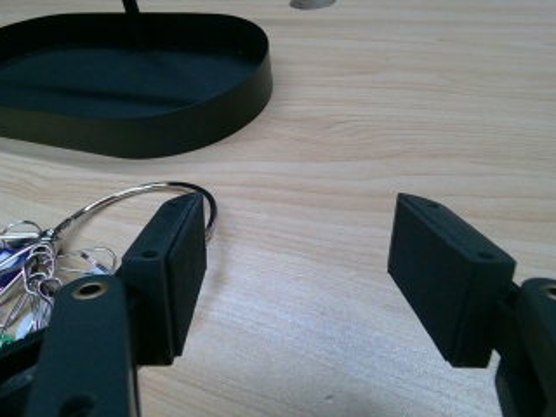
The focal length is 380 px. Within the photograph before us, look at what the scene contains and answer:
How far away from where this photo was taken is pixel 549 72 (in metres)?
0.261

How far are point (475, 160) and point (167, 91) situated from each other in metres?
0.220

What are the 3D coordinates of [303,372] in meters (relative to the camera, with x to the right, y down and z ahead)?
(0.009, 0.059, 0.136)

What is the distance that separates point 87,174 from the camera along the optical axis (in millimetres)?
229

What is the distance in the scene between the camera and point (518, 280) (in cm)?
15.4

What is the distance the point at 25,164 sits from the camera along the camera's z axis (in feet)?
0.796

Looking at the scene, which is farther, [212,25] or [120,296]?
[212,25]

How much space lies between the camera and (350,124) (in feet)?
0.786

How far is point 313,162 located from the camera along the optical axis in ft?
0.710

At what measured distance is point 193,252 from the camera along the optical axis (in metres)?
0.089

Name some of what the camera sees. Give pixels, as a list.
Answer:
- big steel ring [141,197]

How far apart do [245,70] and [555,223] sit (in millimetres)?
230

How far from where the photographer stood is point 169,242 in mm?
76

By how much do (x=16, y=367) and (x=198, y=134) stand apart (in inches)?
7.16

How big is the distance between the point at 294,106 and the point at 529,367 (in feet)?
0.720

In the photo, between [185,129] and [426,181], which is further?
[185,129]

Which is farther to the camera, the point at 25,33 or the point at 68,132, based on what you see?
the point at 25,33

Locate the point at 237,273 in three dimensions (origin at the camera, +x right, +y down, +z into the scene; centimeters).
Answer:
(-1.8, 2.9, 16.8)
